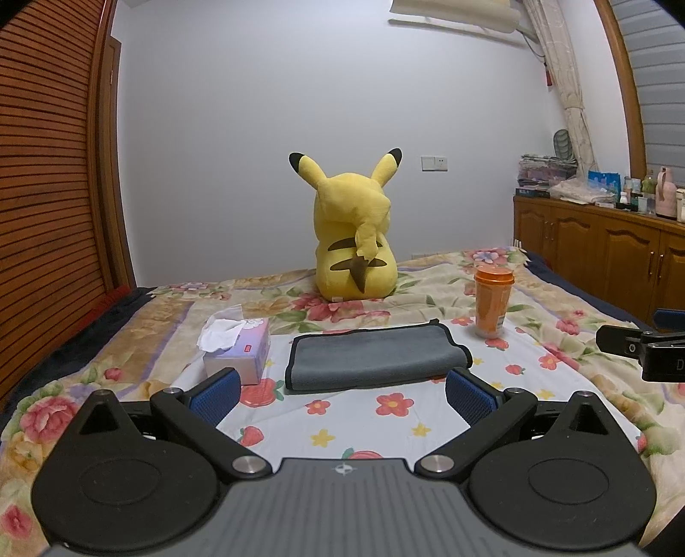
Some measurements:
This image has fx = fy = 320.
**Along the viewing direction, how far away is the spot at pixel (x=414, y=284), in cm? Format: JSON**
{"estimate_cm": 101.1}

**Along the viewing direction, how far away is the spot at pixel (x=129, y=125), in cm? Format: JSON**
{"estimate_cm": 147.0}

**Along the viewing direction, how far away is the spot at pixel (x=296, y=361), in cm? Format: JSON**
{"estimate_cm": 55.2}

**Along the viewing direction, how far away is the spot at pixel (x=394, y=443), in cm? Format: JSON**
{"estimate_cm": 36.5}

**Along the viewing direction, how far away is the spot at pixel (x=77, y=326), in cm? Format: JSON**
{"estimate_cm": 62.9}

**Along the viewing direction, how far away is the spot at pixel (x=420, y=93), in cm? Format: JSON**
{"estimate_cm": 165.8}

